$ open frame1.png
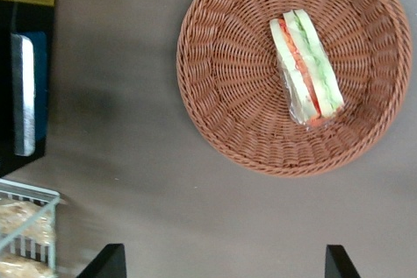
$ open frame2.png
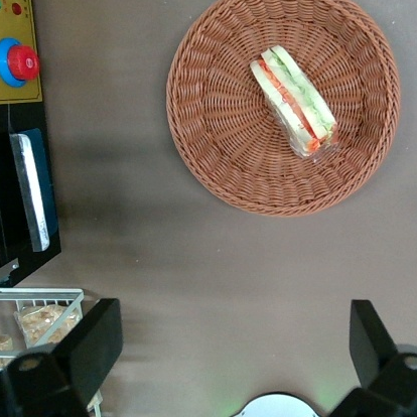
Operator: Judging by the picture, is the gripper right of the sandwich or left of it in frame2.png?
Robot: left
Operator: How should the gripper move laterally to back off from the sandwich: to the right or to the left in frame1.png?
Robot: left
